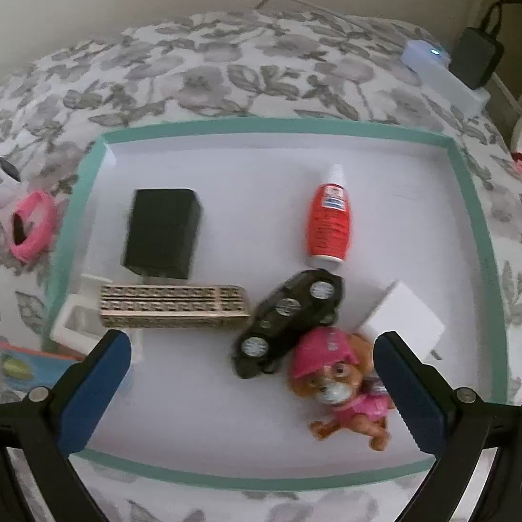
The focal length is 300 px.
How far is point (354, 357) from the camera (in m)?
0.13
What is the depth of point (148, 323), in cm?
14.5
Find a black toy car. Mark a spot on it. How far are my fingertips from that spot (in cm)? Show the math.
Where the fingertips would meet: at (251, 327), depth ≈ 12.9 cm
Black toy car: at (306, 302), depth ≈ 14.2 cm
Forward = object depth - fingertip depth = 14.2 - 12.9 = 1.3 cm
Right of the fingertips ≈ 2.7 cm
Down from the fingertips ≈ -0.8 cm
Distance = √(forward² + right² + down²) = √(1.3² + 2.7² + (-0.8)²) = 3.1 cm
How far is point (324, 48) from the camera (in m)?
0.28
